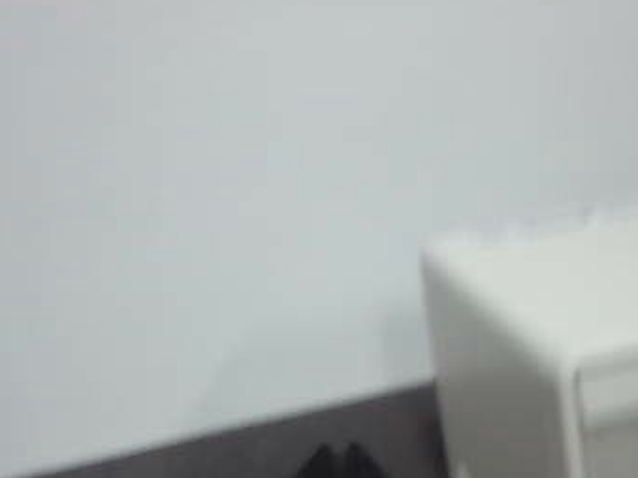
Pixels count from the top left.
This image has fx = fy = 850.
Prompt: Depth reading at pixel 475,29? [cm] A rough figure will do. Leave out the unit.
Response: 73

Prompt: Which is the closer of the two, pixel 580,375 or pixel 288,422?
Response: pixel 580,375

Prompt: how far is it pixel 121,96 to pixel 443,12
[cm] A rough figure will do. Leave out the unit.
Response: 28

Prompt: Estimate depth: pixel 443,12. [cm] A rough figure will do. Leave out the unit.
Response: 72

